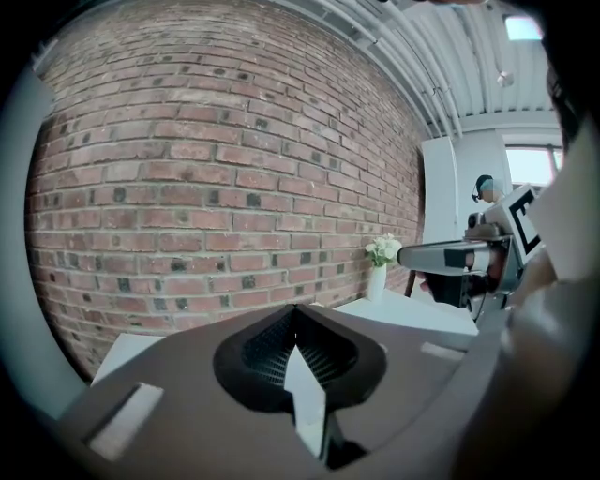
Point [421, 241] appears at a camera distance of 113.6 cm.
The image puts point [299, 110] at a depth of 38.9 cm.
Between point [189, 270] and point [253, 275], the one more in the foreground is point [189, 270].
